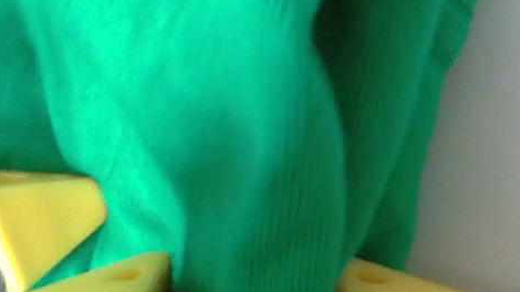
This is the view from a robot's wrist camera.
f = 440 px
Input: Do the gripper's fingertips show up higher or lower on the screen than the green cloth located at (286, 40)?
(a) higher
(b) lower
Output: b
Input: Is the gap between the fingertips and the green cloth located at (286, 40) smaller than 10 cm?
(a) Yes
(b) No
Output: a
